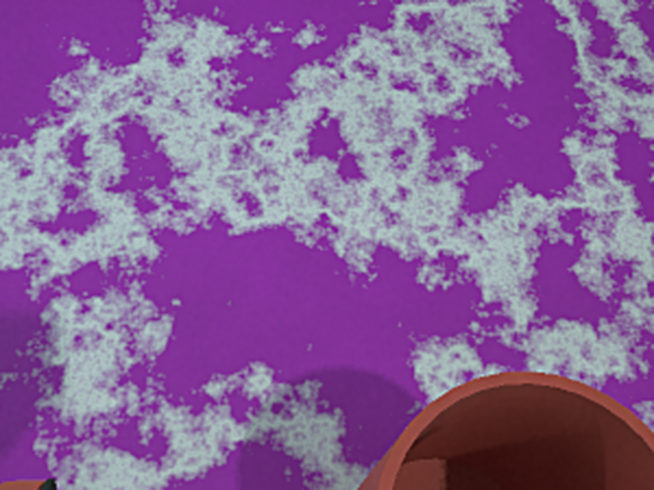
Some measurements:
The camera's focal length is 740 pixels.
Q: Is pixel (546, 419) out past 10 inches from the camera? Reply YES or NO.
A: NO
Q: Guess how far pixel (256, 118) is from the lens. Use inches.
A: Somewhere near 13.0 inches.
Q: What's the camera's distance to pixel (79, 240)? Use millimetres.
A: Somewhere near 300 millimetres.
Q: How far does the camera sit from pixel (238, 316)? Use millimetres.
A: It's about 290 millimetres away.
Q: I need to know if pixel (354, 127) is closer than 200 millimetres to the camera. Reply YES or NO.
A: NO
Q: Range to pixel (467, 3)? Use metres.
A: 0.366 metres or so.
